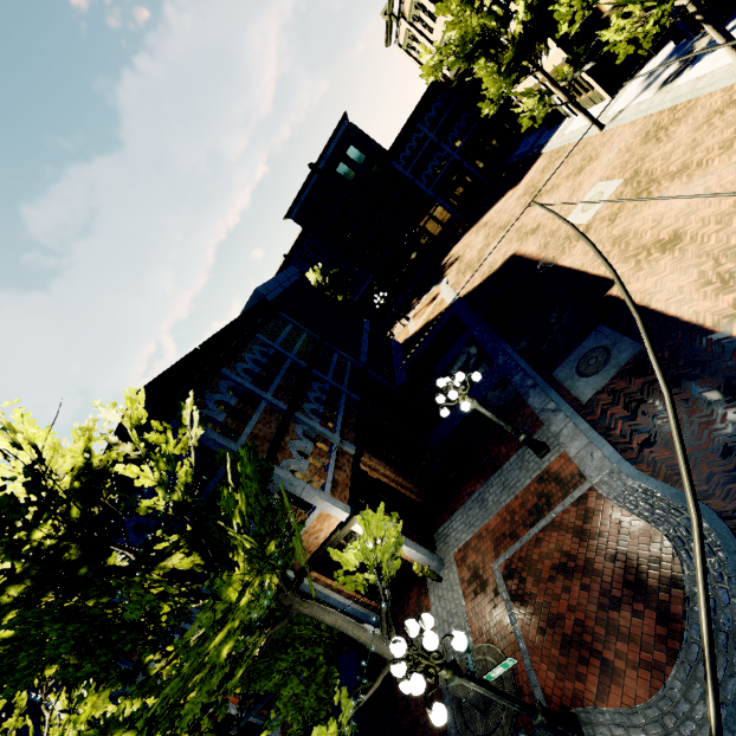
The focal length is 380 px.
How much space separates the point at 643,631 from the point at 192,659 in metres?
7.03

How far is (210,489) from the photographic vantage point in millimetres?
10403

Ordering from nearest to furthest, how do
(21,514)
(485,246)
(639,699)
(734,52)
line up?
(21,514)
(639,699)
(734,52)
(485,246)

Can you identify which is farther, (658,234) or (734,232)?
(658,234)

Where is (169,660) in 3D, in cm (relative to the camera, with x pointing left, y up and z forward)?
(297, -438, 570)

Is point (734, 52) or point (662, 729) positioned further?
point (734, 52)

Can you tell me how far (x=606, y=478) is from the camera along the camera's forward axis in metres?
8.35

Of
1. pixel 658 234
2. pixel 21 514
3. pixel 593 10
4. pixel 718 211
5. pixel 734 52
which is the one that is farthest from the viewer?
pixel 593 10

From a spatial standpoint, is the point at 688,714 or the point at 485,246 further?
the point at 485,246

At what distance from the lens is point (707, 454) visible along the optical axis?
23.1 feet

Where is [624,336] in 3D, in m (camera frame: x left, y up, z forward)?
(-7.05, 0.87, 10.42)

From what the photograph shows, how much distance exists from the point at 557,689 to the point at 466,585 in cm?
336

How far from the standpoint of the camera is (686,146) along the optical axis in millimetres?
12860

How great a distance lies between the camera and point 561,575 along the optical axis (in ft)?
26.3

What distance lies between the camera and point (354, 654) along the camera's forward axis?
498 inches

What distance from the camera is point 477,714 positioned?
7.87m

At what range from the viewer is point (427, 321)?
2770 centimetres

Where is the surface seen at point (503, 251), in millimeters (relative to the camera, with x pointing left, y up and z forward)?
(-8086, 6974, 22582)

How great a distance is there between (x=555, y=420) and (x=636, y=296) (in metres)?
4.32

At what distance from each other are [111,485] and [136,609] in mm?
6983

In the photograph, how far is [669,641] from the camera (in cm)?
600

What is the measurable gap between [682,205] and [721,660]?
11.8m

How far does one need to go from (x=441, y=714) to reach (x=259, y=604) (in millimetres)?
2866
